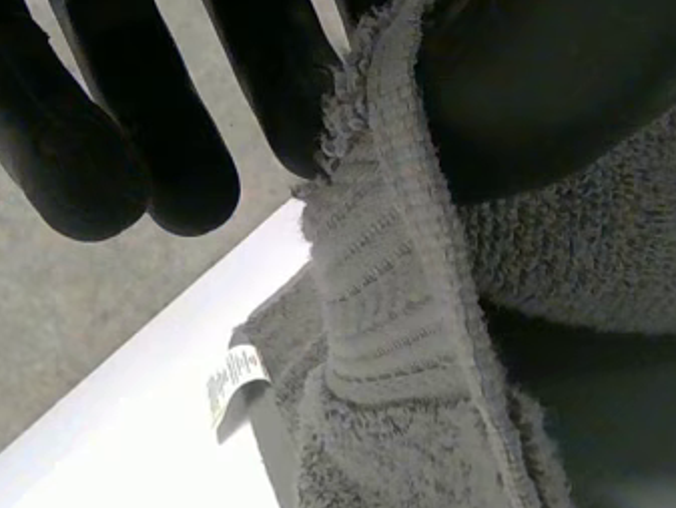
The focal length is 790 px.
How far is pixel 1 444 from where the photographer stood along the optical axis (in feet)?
2.191

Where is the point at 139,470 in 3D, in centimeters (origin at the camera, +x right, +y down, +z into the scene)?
(-12.7, 13.9, 50.1)

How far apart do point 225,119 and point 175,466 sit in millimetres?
336

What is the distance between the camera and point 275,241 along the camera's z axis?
0.670 m

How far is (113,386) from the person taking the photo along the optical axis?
626 millimetres

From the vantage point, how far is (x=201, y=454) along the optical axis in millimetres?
477

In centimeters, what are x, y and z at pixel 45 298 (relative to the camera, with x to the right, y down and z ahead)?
(-25.2, 3.8, 66.8)

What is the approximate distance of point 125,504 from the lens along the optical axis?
0.479 metres

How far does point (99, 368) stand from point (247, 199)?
7.85 inches

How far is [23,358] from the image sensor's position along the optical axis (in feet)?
2.189

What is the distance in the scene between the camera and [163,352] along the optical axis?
2.043ft

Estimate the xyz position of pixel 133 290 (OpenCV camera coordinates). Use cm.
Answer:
(-18.1, 3.2, 69.3)

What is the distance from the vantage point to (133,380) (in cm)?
61.1

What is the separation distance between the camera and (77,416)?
0.622m
